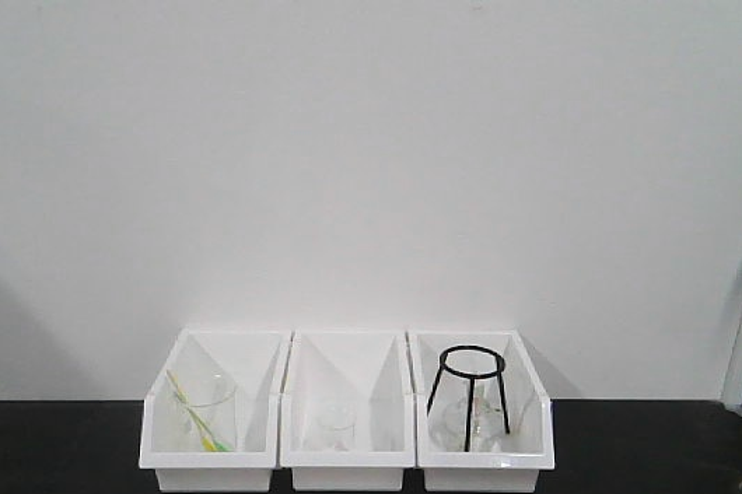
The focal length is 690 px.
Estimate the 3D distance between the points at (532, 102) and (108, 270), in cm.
59.4
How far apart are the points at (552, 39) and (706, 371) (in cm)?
51.9
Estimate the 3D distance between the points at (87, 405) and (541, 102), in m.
0.752
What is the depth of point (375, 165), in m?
0.873
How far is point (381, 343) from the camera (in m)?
0.963
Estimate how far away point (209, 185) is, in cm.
88.1
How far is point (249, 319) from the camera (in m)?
0.961
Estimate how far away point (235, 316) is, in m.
0.959
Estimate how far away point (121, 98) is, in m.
0.848
